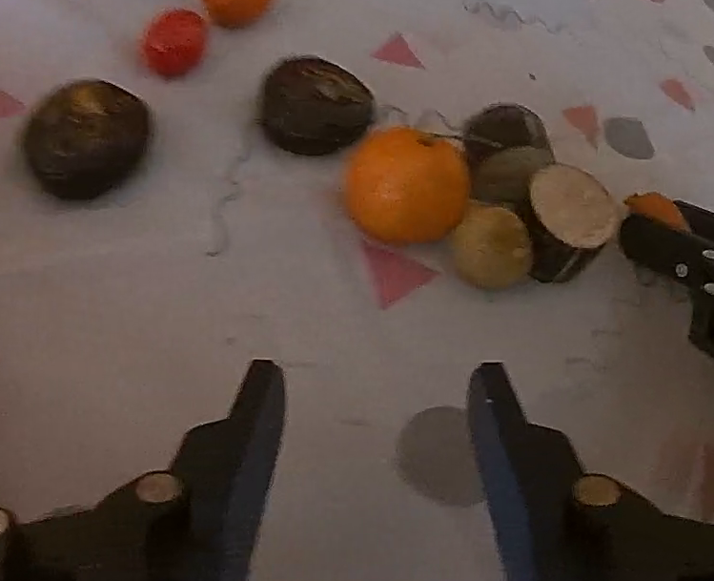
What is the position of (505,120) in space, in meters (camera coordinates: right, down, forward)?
(0.054, -0.061, 0.202)

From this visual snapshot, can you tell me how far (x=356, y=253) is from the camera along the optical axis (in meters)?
0.191

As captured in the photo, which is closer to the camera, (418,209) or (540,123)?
(418,209)

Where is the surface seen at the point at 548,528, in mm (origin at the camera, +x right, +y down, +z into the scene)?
(27, 34, 75)

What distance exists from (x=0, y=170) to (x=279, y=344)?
0.120m

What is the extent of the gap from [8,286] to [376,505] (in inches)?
4.94

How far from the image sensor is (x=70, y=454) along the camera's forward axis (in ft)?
0.451

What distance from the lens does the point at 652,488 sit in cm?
15.9

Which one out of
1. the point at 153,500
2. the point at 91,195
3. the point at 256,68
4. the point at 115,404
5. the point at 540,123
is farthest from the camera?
the point at 256,68

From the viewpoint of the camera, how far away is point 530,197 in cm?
18.6

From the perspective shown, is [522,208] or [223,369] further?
[522,208]

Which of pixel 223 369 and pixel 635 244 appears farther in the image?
pixel 635 244

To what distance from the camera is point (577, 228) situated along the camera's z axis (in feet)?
0.600

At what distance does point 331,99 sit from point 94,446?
0.139 meters

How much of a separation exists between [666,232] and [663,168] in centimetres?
7.4

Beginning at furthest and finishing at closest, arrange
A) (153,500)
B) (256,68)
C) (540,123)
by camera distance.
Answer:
(256,68)
(540,123)
(153,500)

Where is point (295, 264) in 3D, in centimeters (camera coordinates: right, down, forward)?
(-1.9, -0.8, 18.4)

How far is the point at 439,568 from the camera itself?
0.140 meters

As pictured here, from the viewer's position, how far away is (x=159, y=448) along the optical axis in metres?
0.144

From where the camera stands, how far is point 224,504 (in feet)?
0.263

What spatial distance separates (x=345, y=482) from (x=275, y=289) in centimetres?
6.2

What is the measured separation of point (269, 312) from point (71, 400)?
0.210 feet

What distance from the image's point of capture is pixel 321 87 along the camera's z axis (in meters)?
0.202
